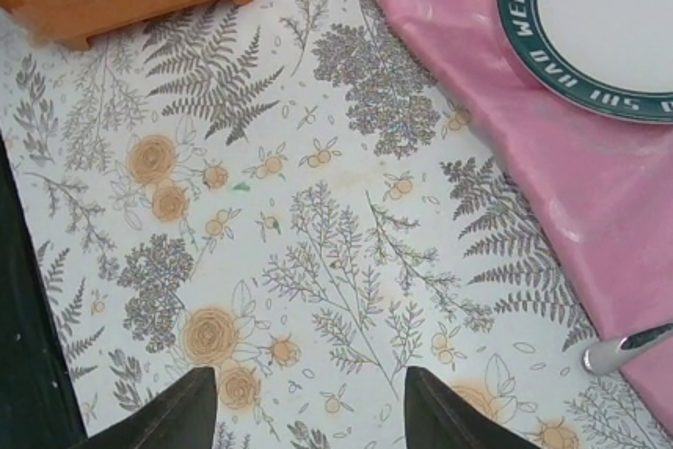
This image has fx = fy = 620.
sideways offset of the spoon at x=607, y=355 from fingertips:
Right: 17 cm.
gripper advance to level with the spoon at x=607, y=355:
12 cm.
